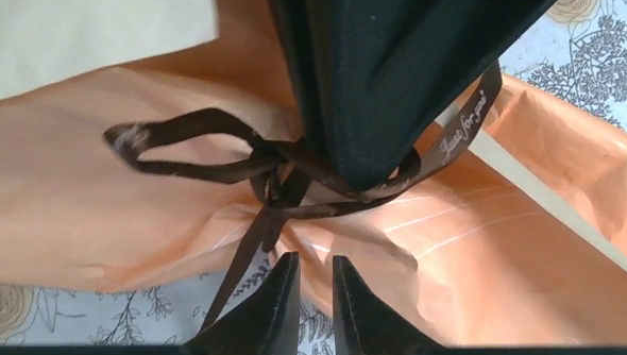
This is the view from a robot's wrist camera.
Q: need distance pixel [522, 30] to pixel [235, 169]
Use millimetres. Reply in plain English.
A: Pixel [522, 30] and pixel [235, 169] sit about 91 mm from each other.
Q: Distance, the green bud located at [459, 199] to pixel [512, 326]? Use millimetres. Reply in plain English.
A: I can't find the green bud in this picture.
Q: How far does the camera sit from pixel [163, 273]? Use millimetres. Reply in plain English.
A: From the lens, pixel [163, 273] is about 188 mm away.
